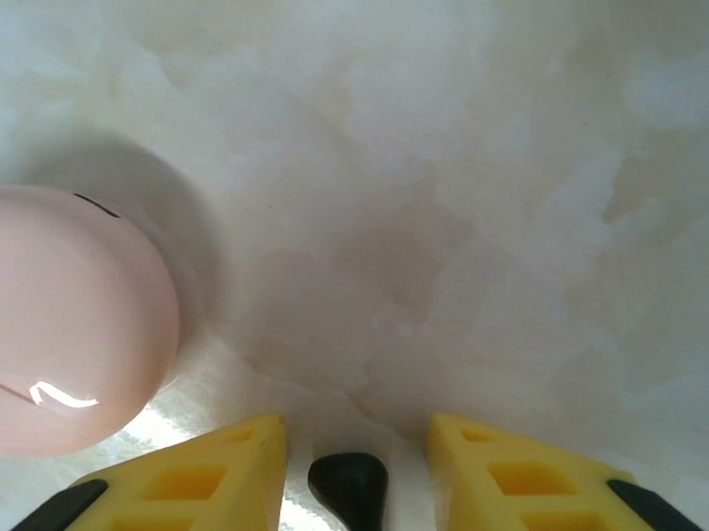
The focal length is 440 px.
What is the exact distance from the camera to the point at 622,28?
0.269ft

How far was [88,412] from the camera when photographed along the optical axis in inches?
2.94

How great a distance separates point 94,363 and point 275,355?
3.3cm

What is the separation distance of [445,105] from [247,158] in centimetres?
4.0

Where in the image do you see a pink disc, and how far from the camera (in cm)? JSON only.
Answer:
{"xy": [67, 321], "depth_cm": 7.2}

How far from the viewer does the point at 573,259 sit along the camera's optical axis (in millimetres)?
88

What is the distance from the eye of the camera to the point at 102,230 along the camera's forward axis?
0.242 feet

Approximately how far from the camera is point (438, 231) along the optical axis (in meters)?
0.09

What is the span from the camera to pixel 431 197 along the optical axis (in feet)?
0.28

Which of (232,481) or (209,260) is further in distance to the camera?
(209,260)

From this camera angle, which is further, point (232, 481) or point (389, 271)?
point (389, 271)

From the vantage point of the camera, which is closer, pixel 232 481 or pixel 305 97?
pixel 232 481

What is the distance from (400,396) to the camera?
9.2cm

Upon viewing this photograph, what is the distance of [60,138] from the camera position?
0.09 metres

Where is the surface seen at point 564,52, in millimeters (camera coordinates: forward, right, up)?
(83, 40, 42)

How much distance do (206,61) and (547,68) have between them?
66 millimetres

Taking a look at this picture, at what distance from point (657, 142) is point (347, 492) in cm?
9.1

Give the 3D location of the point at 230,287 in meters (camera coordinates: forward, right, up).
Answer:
(0.090, -0.025, -0.003)
